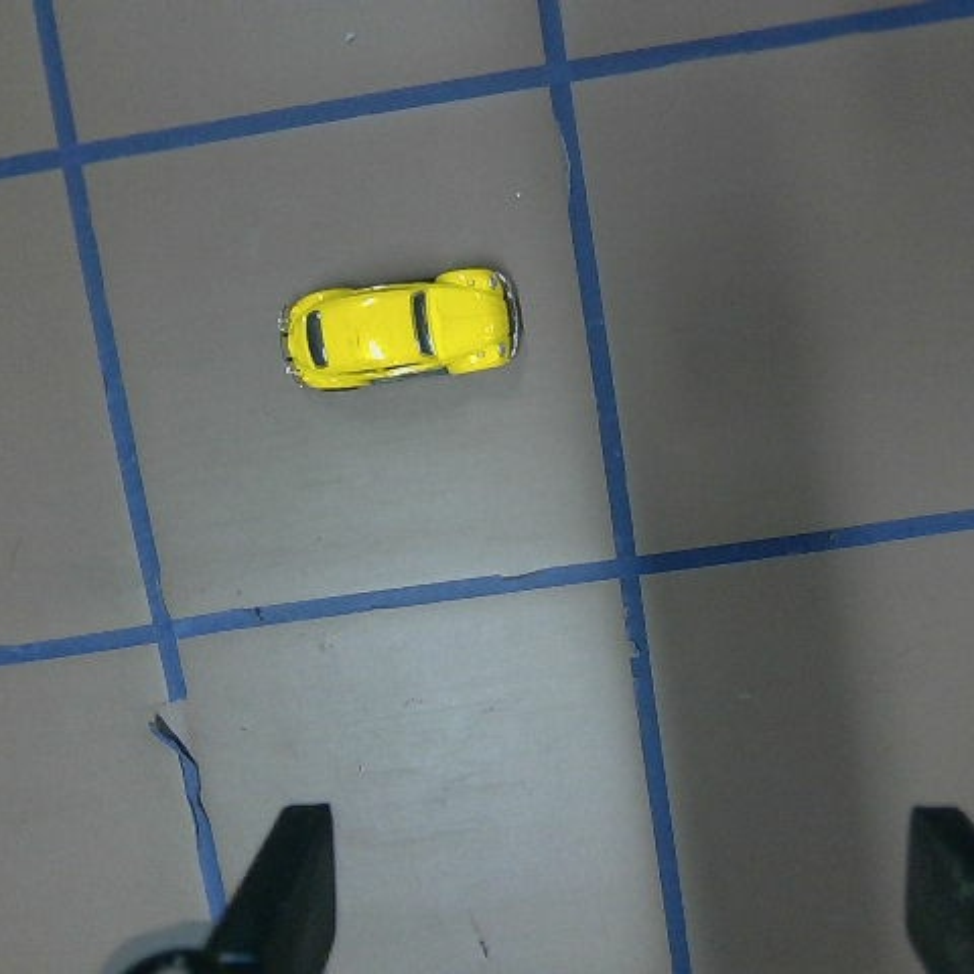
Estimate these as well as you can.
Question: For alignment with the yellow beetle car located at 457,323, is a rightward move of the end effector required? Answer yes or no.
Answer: No.

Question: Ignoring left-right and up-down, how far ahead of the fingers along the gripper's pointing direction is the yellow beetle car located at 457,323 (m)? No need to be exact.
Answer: 0.28 metres.

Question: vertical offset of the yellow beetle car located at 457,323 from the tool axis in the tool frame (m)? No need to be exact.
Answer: 0.10 metres up.

